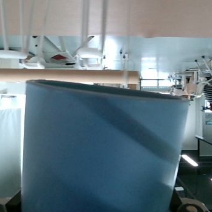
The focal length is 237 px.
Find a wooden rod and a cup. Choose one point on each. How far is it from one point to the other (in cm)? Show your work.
Wooden rod: at (23, 75), depth ~ 23.8 cm
Cup: at (102, 160), depth ~ 8.2 cm
Gap in the image plane ~ 9.7 cm
Depth gap = 23.8 - 8.2 = 15.6 cm
Straight-line distance = sqrt(gap in the image plane**2 + depth gap**2) = sqrt(9.7**2 + 15.6**2) = 18.4 cm
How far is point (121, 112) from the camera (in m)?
0.080
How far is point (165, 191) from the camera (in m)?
0.097
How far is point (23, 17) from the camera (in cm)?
53.8
